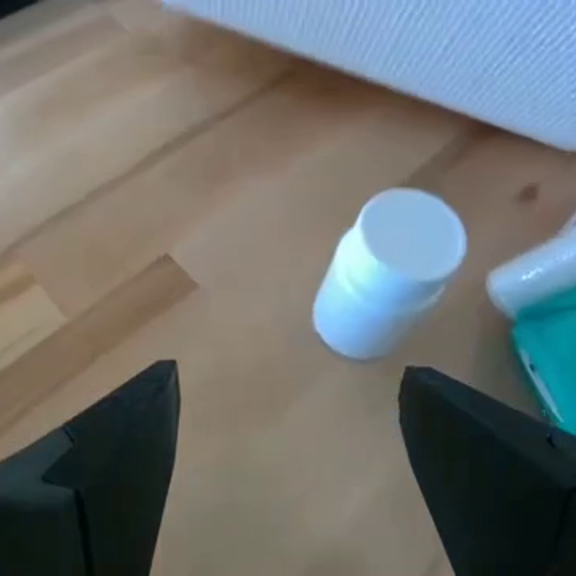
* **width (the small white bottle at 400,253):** 37 millimeters.
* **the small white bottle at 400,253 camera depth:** 162 millimeters.
